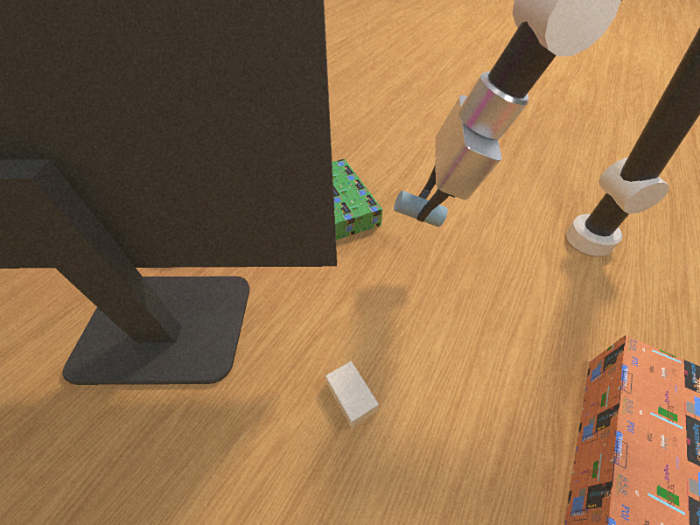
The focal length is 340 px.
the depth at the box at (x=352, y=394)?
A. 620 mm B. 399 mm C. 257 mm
B.

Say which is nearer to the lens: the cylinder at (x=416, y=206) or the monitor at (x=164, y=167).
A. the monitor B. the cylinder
A.

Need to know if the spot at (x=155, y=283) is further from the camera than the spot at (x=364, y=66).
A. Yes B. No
B.

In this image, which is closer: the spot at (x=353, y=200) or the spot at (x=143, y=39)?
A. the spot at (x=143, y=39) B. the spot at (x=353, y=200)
A.

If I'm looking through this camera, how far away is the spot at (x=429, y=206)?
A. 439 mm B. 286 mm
A.

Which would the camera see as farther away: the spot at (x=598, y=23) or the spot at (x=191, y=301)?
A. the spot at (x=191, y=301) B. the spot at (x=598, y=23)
A.

